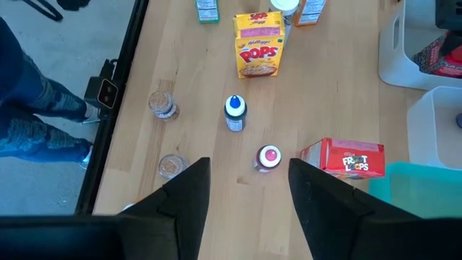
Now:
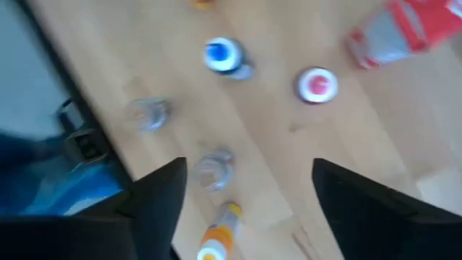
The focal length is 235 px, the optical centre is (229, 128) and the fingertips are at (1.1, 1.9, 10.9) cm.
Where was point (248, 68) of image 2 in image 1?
[241, 124]
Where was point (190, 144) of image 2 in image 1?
[169, 143]
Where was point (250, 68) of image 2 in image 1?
[242, 125]
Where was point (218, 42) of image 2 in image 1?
[238, 97]
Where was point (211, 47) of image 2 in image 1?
[233, 96]
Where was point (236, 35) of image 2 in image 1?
[247, 103]
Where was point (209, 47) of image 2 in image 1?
[232, 96]
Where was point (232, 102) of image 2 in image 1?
[216, 137]
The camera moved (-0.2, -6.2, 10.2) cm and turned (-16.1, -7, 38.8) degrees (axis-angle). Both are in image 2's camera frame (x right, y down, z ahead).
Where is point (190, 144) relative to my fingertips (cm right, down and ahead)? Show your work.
Same point in image 1: (169, 143)
Lens distortion: small
Corrected for the turn = (169, 143) rotated by (16.1, 7, -38.8) degrees = (197, 106)
Parallax in y = 106 - 144 = -38 px
Pixels from centre = 106 - 128 = -22 px
Depth = (focal length * move down - pixels from centre * move ahead) / parallax = (235 * (-6.2) - (-22) * 10.2) / (-38) = (-1457 - (-224.4)) / (-38) = -1232.6 / (-38) = 32.4 cm
Right of the camera = (x - centre x) * depth / focal length = (190 - 229) * 32.4 / 235 = -5.4 cm
Down from the camera = (y - centre y) * depth / focal length = (144 - 128) * 32.4 / 235 = 2.2 cm
From the fingertips = (right, down, depth) - fingertips = (-5.4, 2.2, 32.4) - (1.1, 1.9, 10.9) = (-6.5, 0.3, 21.5) cm
Is that point where the fingertips would close? no
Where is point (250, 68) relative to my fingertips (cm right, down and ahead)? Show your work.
Same point in image 1: (242, 125)
Lens distortion: small, but the shift is too small to rely on once the turn is undone
Depth: about 27.6 cm
Right of the camera = (x - centre x) * depth / focal length = (250 - 229) * 27.6 / 235 = 2.5 cm
Down from the camera = (y - centre y) * depth / focal length = (68 - 128) * 27.6 / 235 = -7.0 cm
From the fingertips = (right, down, depth) - fingertips = (2.5, -7.0, 27.6) - (1.1, 1.9, 10.9) = (1.4, -8.9, 16.7) cm
Is that point where the fingertips would close? no
